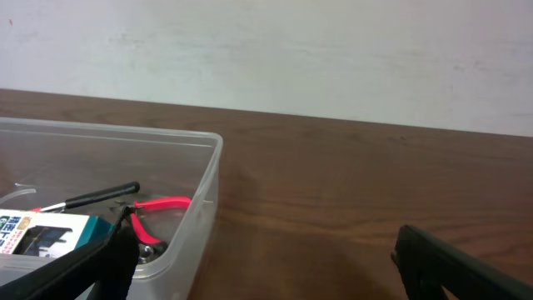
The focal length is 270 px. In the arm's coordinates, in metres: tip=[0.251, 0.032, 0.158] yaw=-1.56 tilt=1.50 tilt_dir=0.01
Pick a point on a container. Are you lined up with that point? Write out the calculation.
Container: pixel (65, 159)
Spot straight below the gripper: below the picture
Offset right in the picture: about -0.263 m
Offset up in the picture: about 0.234 m
Picture right, in the arm's axes = (cos(yaw), sin(yaw)) = (cos(-1.56), sin(-1.56)) = (0.011, -1.000)
Picture up, in the arm's axes = (-sin(yaw), cos(yaw)) = (1.000, 0.011)
Move = offset right * picture right + offset up * picture up = -0.263 * (0.011, -1.000) + 0.234 * (1.000, 0.011) = (0.231, 0.266) m
Target = tip + move = (0.251, 0.032) + (0.231, 0.266) = (0.482, 0.298) m
Distance to move = sqrt(0.231^2 + 0.266^2) = 0.352 m
Lined up (within 0.02 m)? 0.352 >= 0.02, so no
